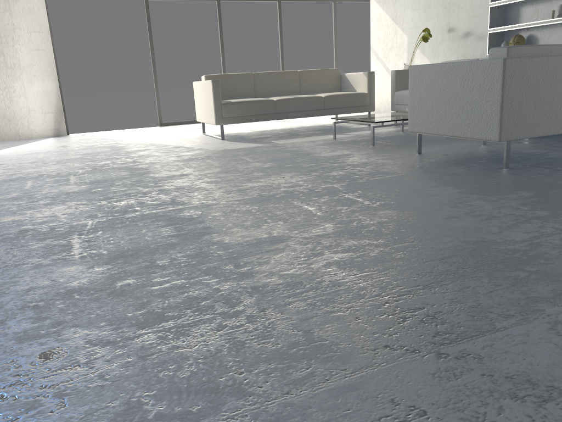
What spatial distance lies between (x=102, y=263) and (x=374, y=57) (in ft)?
20.4

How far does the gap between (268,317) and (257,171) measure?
1.98m

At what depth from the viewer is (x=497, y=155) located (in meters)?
3.16

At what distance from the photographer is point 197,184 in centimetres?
276

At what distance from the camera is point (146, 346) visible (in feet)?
3.46

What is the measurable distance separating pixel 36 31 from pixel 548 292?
21.8 feet

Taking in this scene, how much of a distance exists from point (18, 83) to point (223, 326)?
6.24 m

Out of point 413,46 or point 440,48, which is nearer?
point 440,48

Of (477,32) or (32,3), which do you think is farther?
(32,3)

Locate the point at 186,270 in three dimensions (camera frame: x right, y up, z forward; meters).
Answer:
(-0.29, -0.18, 1.48)

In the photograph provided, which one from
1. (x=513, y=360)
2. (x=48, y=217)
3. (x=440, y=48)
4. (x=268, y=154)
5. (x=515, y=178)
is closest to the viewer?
(x=513, y=360)

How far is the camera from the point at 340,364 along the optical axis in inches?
37.4

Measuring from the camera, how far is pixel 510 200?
6.74ft

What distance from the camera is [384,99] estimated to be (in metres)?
6.93

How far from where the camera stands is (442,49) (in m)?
5.72

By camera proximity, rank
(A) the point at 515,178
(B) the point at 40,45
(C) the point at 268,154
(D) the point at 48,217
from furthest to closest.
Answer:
1. (B) the point at 40,45
2. (C) the point at 268,154
3. (A) the point at 515,178
4. (D) the point at 48,217

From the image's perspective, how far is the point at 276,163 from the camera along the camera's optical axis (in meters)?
3.33

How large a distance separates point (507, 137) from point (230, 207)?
1.58 m

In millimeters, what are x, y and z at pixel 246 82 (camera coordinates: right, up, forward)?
(-387, 1451, 5486)

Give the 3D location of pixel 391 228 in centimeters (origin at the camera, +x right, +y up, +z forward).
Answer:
(40, -6, 178)

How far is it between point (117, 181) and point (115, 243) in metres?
1.33

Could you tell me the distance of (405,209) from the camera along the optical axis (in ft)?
6.60

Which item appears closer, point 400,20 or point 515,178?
point 515,178
